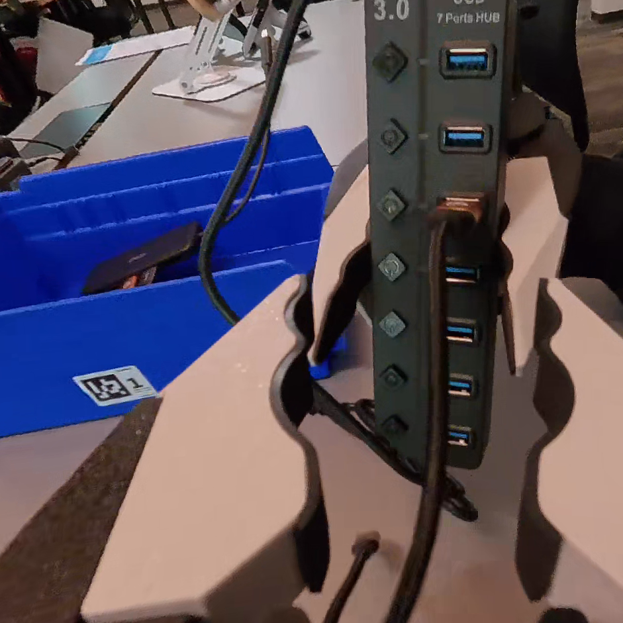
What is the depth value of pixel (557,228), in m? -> 0.174 metres
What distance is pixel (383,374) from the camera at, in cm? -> 20.3 centimetres
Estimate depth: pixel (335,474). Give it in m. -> 0.305 metres
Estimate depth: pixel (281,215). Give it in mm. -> 506 millimetres
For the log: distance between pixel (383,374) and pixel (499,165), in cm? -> 8.7 centimetres
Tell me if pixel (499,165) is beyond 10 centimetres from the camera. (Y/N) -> Y
